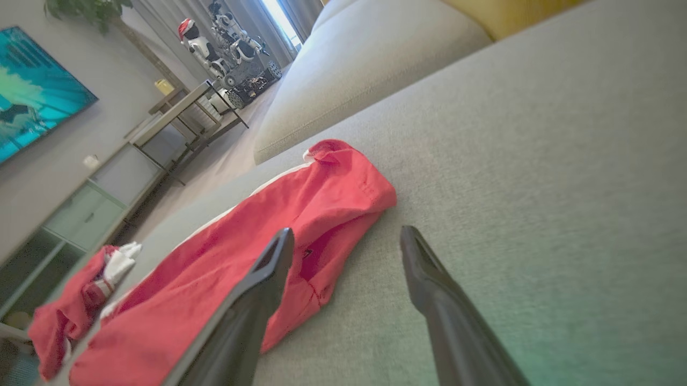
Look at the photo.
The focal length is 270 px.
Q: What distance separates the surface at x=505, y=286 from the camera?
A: The z-distance from the camera to the surface at x=505, y=286 is 12.1 cm.
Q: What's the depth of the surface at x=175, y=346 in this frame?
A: The distance between the lens and the surface at x=175, y=346 is 17.6 cm.
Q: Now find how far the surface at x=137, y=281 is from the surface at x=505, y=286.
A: The direct distance between the surface at x=505, y=286 and the surface at x=137, y=281 works out to 45.2 cm.
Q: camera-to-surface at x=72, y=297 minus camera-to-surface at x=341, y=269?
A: From the camera, the surface at x=72, y=297 is more distant than the surface at x=341, y=269 by 19.4 cm.
